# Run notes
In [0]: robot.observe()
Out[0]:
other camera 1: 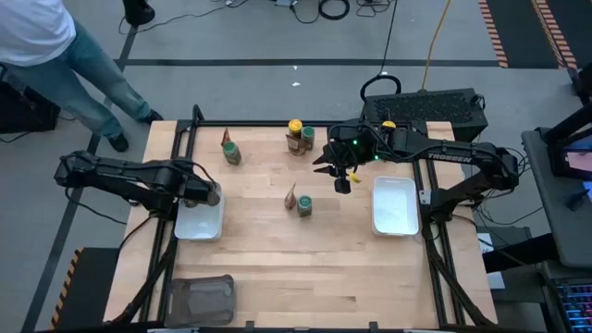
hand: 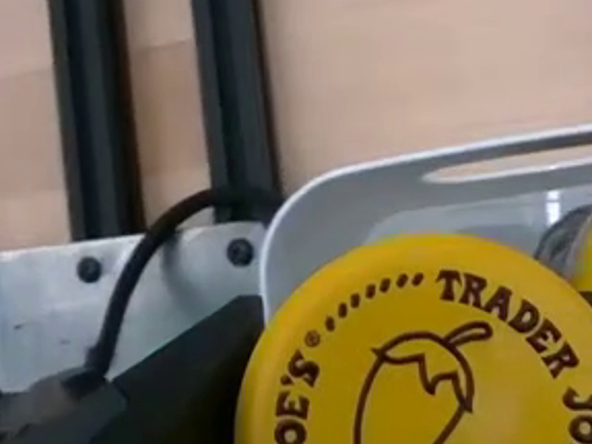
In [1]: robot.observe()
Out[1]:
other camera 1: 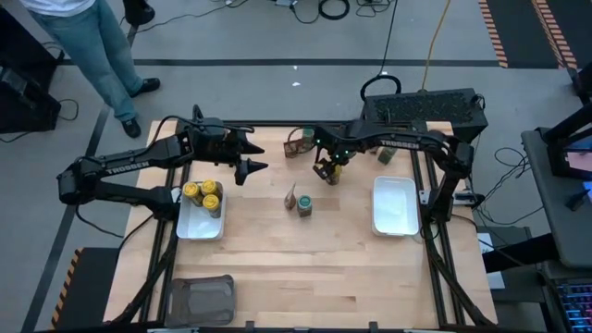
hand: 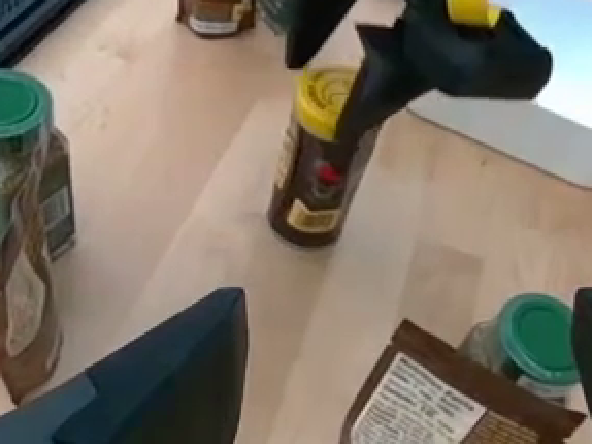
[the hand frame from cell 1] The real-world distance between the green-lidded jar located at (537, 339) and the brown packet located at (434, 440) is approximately 0.060 metres.
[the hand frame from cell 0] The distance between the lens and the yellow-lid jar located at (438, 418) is 0.074 metres.
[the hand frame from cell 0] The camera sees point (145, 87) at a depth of 0.254 metres.
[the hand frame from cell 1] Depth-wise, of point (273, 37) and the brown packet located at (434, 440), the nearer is the brown packet located at (434, 440).
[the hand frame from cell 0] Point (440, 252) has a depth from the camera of 0.078 metres.
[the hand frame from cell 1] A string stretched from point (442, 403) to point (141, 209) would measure 0.230 metres.
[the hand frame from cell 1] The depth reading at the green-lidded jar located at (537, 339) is 0.275 metres.
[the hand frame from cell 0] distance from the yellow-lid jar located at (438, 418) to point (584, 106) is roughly 0.174 metres
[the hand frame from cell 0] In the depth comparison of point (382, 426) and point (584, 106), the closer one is point (382, 426).
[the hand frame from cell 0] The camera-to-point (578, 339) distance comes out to 0.074 metres.
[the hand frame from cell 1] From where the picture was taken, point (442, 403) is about 0.259 metres away.
